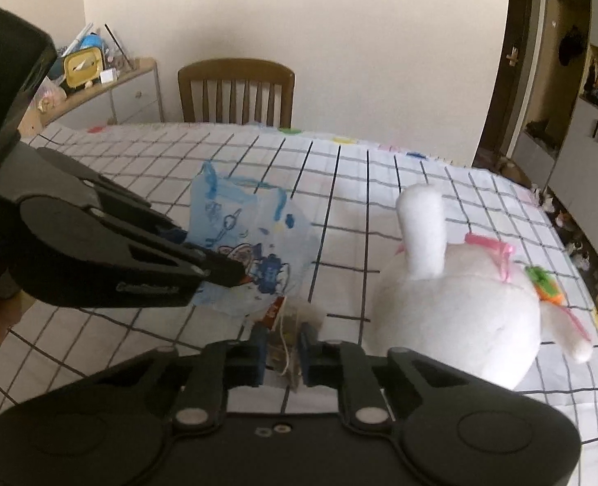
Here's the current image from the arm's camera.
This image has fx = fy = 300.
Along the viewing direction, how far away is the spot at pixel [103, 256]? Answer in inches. 3.3 inches
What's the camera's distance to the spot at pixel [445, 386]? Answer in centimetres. 7.0 centimetres
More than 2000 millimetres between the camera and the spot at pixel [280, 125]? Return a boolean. false
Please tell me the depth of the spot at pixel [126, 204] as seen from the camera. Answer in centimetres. 14.5 centimetres
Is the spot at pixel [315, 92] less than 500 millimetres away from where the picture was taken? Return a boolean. false
